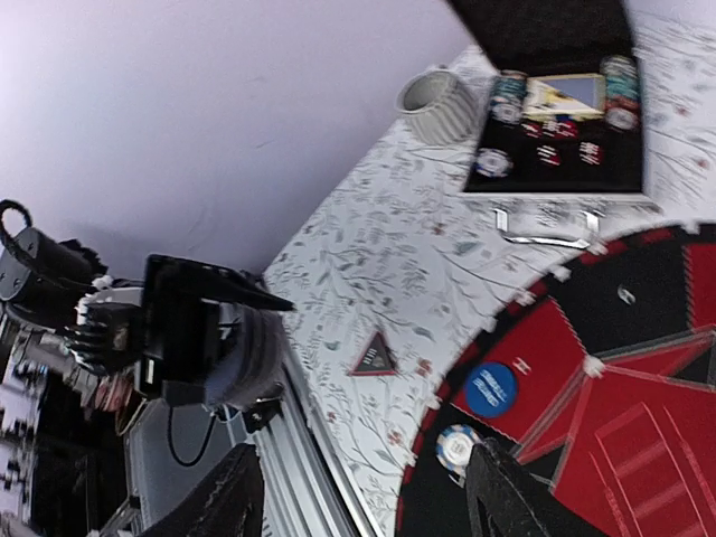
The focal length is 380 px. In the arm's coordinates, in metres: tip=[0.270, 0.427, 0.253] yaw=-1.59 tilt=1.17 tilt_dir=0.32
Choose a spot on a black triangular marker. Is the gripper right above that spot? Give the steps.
Black triangular marker: pixel (374, 363)
Going straight down, the gripper lands at: (550, 465)
Gap right in the image ≈ -0.170 m
Gap up in the image ≈ 0.138 m
Image right, in the arm's axes = (cos(yaw), sin(yaw)) = (cos(-1.59), sin(-1.59)) = (-0.019, -1.000)
Image up, in the arm's axes = (-sin(yaw), cos(yaw)) = (1.000, -0.019)
Move = gap right × image right + gap up × image up = -0.170 × (-0.019, -1.000) + 0.138 × (1.000, -0.019) = (0.141, 0.167) m
Target = tip + move = (0.270, 0.427) + (0.141, 0.167) = (0.411, 0.594) m
Distance to move = √(0.141² + 0.167²) = 0.219 m
Lined up (within 0.02 m)? 0.219 ≥ 0.02, so no
